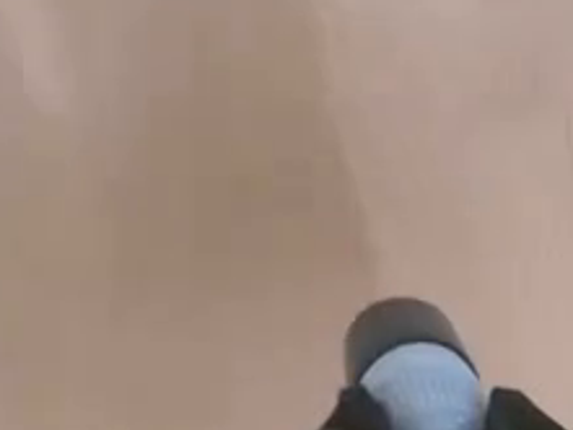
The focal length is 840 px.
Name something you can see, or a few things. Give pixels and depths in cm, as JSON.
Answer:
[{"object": "pale-capped bottle", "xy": [418, 405], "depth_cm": 9.8}]

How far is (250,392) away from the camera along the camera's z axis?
0.178m

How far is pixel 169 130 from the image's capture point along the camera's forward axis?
170 mm

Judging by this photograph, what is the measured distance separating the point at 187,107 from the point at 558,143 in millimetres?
76

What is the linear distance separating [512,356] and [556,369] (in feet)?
0.036

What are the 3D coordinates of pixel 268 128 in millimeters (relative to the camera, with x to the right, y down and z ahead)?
(-3, -17, 171)

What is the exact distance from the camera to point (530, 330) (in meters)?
0.179

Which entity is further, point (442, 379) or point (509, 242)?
point (509, 242)

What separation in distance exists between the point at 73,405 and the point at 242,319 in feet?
0.130

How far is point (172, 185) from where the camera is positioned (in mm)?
172

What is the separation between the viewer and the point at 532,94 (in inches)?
6.79

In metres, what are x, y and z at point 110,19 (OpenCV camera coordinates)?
(-0.033, -0.036, 0.167)

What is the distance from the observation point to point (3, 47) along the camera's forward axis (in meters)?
0.167

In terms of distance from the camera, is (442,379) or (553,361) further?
(553,361)

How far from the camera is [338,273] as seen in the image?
17.6 cm

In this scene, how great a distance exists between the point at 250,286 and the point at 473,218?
0.049 metres

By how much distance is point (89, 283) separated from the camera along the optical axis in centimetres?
17.4
